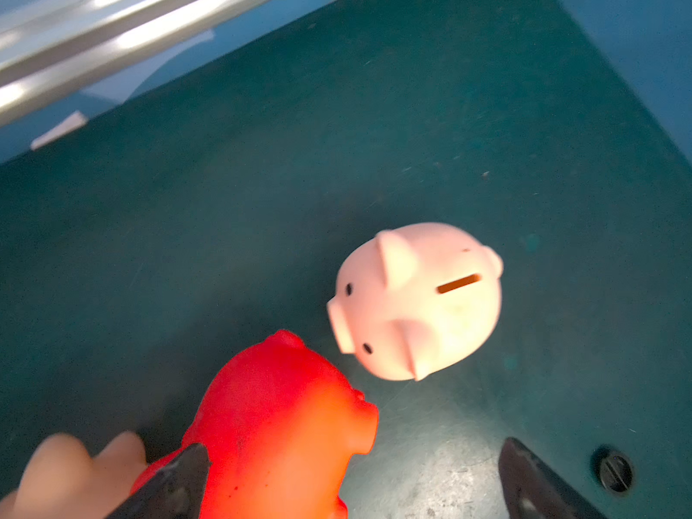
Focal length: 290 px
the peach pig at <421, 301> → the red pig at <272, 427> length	9.8 cm.
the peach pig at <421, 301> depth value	16.4 cm.
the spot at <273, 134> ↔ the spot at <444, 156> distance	16.8 cm.
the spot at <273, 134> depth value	27.7 cm.
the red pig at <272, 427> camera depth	13.9 cm.
